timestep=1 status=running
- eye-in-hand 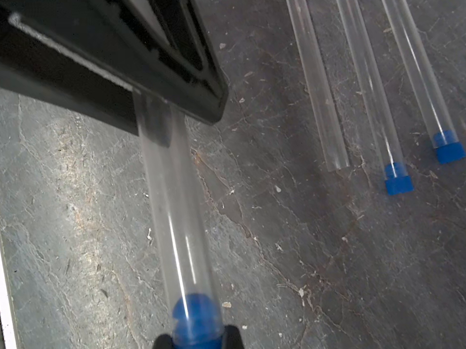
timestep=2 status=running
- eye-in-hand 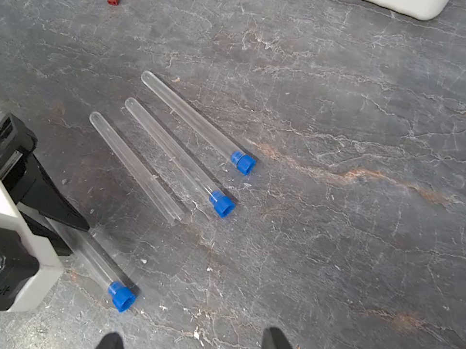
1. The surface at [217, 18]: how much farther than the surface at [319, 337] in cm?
13.9 cm
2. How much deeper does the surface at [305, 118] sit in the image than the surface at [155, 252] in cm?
5.3 cm
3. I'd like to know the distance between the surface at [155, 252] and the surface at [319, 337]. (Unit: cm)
14.4 cm
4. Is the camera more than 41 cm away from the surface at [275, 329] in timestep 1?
no
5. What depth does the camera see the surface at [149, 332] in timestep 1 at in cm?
23.2 cm
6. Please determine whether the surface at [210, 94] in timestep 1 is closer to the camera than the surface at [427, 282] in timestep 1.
yes
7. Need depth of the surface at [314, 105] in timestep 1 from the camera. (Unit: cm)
26.0 cm
